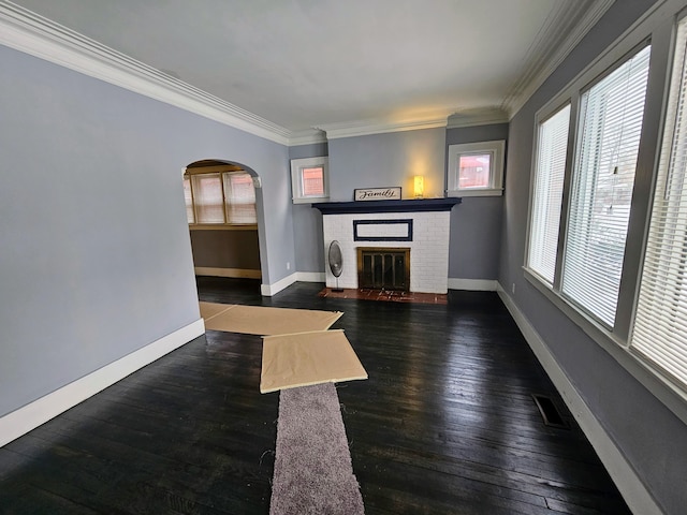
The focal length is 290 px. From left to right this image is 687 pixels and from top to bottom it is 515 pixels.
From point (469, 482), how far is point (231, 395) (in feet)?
5.72

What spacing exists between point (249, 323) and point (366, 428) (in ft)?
7.49

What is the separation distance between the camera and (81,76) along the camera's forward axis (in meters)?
2.23

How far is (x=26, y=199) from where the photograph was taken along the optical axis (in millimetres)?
1951

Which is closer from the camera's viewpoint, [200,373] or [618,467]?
[618,467]

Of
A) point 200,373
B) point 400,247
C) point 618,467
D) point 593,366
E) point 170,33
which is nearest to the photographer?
point 618,467

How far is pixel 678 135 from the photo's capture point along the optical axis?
3.92 ft

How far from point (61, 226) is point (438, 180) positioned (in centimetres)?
443

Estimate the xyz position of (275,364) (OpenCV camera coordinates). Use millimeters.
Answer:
(-640, 1004, 2691)

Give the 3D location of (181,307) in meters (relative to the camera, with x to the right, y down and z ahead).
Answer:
(-1.79, 0.55, 3.18)

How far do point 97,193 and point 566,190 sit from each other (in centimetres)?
374

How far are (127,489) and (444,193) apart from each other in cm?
471

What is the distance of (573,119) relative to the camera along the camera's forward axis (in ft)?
6.78

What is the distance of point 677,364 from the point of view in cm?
114

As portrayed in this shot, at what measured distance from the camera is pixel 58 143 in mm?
2109

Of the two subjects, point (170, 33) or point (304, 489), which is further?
point (170, 33)

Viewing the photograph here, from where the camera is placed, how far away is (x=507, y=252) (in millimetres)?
4023

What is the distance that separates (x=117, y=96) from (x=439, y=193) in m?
4.07

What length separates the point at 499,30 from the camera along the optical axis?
7.25 feet

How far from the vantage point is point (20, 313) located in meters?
1.93

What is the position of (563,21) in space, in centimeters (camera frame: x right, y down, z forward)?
(157, -169, 205)

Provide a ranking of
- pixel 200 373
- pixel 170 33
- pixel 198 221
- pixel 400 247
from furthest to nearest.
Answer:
pixel 198 221 → pixel 400 247 → pixel 200 373 → pixel 170 33
